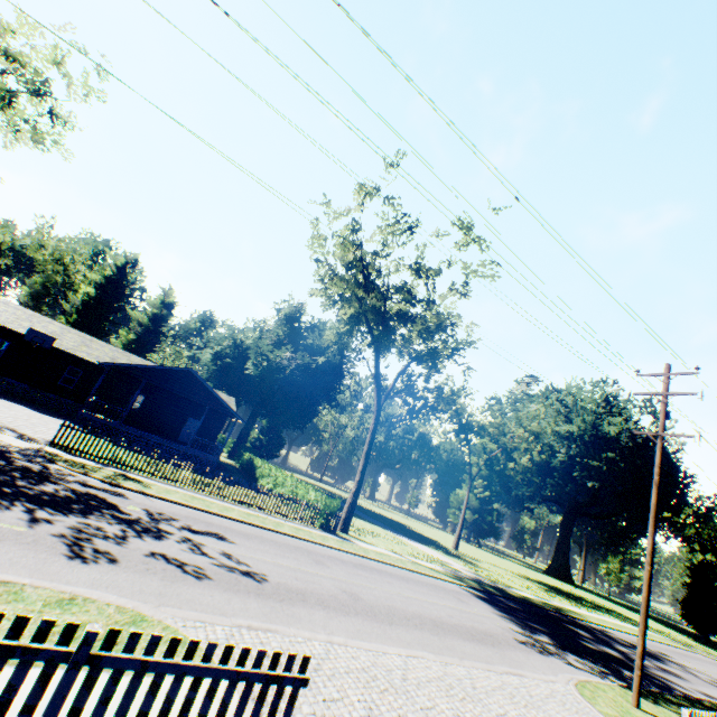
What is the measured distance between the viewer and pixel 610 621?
31.3m

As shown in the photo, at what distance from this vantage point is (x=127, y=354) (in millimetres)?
34531

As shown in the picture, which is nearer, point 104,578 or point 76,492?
point 104,578

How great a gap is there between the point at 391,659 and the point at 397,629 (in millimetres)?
2248

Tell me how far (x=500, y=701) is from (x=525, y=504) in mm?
68690

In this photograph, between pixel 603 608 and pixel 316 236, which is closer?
pixel 316 236

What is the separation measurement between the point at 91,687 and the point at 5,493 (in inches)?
336

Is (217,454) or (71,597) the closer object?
(71,597)

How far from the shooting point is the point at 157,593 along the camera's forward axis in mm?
7078

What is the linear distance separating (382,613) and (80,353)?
99.5ft

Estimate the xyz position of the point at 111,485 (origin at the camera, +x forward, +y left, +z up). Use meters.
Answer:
(13.49, 9.30, -4.79)

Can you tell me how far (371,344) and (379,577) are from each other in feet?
46.2

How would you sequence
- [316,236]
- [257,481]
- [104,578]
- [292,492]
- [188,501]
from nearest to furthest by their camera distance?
[104,578] < [188,501] < [292,492] < [316,236] < [257,481]

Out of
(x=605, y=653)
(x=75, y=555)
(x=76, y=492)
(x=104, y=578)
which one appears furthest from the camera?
(x=605, y=653)

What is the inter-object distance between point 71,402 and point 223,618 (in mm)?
29878

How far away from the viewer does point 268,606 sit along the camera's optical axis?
8.37 m

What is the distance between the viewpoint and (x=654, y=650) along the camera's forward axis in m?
25.2

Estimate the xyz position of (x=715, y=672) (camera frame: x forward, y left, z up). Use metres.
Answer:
(25.80, -25.68, -22.61)

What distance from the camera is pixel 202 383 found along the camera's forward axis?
29016 millimetres

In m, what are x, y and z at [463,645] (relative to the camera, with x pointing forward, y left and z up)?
(10.88, -3.18, -8.72)

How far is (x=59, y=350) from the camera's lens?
28766mm

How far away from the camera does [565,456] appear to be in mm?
61125

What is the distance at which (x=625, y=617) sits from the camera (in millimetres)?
41562
